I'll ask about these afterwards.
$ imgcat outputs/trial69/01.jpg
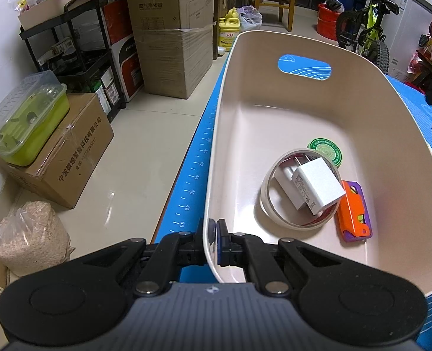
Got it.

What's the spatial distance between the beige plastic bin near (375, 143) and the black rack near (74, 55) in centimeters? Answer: 103 centimeters
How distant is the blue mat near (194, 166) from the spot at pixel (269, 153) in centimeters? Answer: 10 centimeters
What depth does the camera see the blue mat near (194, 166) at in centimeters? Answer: 26 centimeters
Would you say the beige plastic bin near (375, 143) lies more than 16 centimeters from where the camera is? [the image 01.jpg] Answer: Yes
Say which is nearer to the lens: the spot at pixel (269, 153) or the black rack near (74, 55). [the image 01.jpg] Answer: The spot at pixel (269, 153)
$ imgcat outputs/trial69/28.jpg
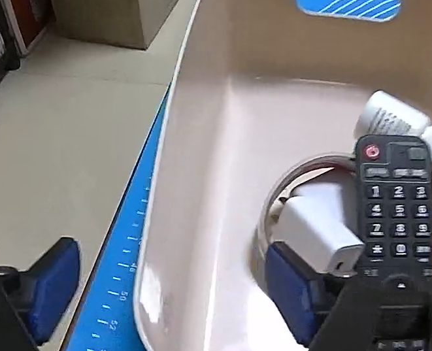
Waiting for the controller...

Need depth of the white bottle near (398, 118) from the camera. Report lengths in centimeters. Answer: 29 centimeters
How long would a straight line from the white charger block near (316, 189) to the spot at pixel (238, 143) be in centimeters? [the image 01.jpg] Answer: 13 centimeters
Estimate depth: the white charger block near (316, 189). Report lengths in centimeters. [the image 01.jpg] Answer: 19 centimeters
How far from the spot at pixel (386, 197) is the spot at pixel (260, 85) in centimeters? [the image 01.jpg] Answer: 23 centimeters
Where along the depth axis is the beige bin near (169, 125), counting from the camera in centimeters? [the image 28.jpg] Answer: 21 centimeters
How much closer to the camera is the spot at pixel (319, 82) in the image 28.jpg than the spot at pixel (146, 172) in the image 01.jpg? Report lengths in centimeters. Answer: 41 centimeters
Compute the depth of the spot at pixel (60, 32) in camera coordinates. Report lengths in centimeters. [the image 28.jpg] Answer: 117 centimeters
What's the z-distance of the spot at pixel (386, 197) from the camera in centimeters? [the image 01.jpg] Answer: 20 centimeters
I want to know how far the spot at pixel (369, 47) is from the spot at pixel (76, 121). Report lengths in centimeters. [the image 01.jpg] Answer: 118 centimeters
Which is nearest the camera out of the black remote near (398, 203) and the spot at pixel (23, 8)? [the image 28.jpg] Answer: The black remote near (398, 203)
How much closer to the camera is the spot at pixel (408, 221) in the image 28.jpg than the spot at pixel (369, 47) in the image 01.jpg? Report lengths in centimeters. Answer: 36 centimeters
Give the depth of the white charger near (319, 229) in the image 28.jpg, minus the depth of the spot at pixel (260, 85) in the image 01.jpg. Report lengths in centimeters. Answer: -5 centimeters
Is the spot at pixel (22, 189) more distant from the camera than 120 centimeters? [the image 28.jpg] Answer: No
